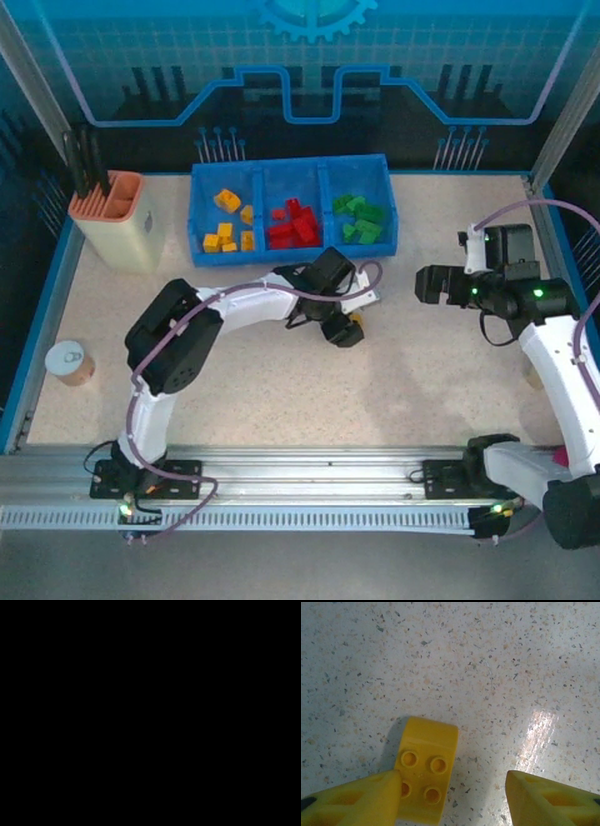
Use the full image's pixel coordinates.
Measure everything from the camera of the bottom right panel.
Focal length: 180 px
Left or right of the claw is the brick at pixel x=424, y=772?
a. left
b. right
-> a.
